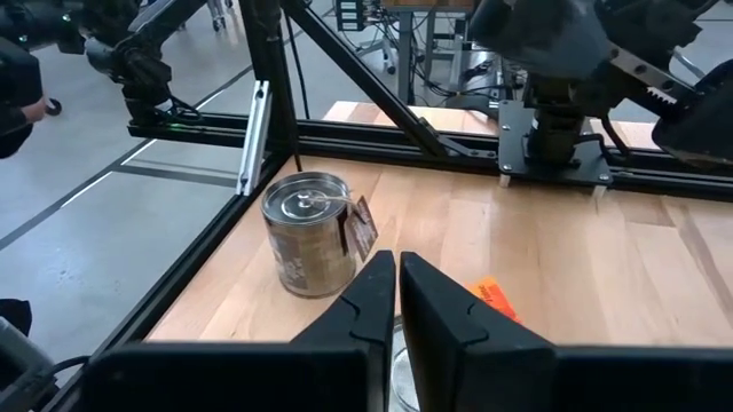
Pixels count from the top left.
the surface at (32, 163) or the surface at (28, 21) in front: The surface at (28, 21).
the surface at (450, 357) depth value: 6.5cm.
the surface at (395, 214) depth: 42.9cm.
